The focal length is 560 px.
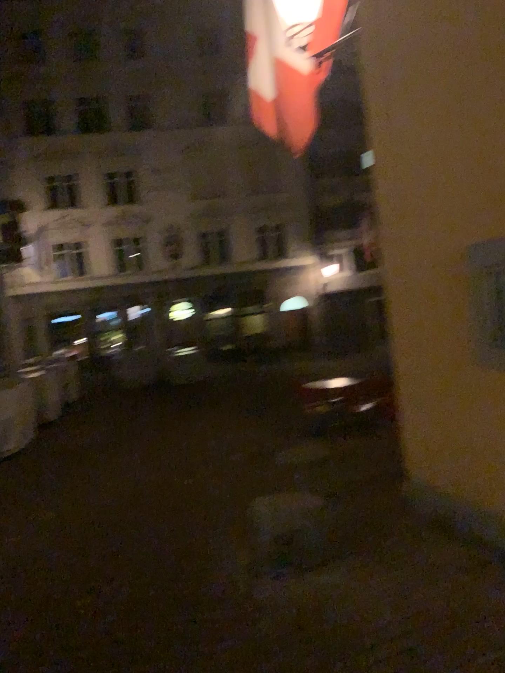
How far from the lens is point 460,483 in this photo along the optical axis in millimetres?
3568

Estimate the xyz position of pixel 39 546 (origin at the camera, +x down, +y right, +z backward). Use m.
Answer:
(1.63, -1.58, -4.19)

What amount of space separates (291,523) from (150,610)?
39.7 inches

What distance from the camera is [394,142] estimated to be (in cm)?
373

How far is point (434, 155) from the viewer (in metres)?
3.37

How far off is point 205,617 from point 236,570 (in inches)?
24.1

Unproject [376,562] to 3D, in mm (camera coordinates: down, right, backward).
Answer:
(1416, 757, -3400)

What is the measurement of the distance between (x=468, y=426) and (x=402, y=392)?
640mm

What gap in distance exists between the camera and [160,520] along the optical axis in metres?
4.53

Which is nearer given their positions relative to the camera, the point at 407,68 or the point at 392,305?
the point at 407,68

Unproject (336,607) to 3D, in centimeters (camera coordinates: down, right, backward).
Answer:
(147, 45, -296)

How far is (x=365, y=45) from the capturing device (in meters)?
3.95

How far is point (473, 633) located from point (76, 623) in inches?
80.6

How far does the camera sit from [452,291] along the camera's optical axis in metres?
3.39

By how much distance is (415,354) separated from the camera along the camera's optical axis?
3812mm

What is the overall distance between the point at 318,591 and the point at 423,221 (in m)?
2.31

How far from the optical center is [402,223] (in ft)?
12.4

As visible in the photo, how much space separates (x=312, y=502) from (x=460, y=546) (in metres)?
0.93

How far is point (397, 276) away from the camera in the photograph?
3918mm
